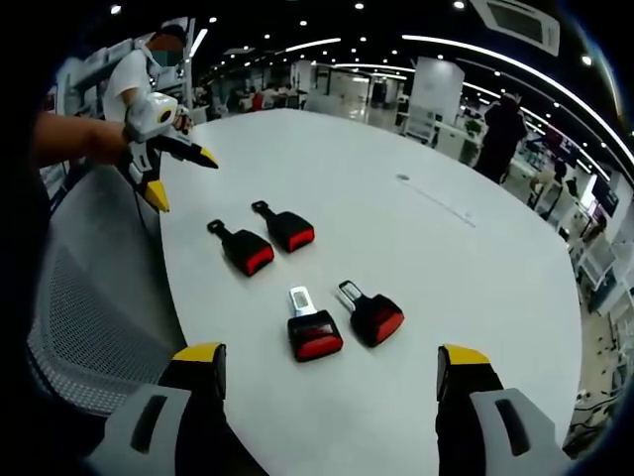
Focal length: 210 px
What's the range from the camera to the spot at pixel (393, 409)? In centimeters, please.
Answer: The camera is 16.1 cm from the spot at pixel (393, 409).
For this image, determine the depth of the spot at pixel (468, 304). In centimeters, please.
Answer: About 25.9 cm.
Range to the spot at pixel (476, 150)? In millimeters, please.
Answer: Close to 2145 mm.
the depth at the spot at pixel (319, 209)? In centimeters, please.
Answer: About 40.3 cm from the camera.
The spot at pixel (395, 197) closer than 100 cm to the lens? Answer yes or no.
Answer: yes
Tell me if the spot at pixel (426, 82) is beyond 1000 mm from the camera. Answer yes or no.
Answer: yes
